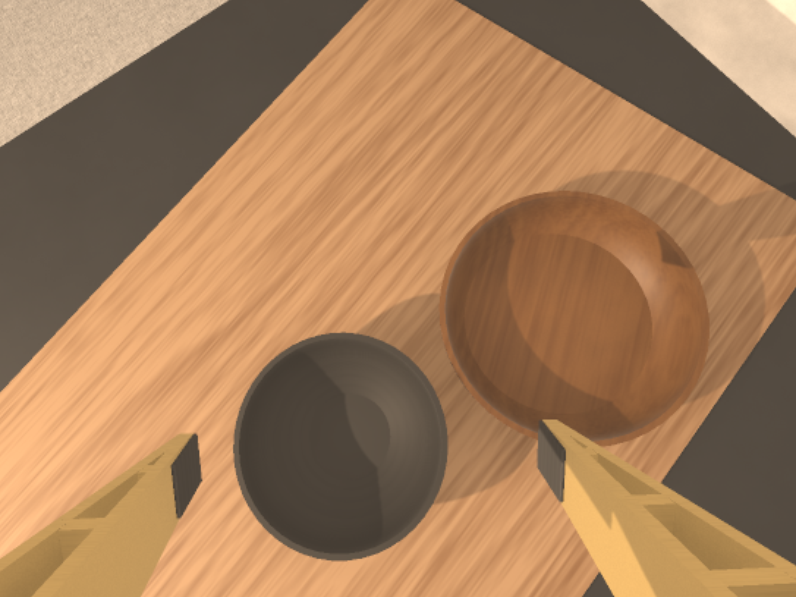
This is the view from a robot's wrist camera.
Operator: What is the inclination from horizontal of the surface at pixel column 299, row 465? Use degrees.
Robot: 36
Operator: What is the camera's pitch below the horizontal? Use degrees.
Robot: 77
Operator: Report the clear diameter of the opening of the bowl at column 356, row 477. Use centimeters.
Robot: 10.6
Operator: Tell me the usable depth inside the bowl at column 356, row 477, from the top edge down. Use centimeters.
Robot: 3.9
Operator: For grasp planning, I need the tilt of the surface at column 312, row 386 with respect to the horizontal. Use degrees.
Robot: 39
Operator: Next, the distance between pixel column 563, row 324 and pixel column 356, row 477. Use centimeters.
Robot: 15.3
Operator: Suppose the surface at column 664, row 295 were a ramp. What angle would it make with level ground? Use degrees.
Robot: 54
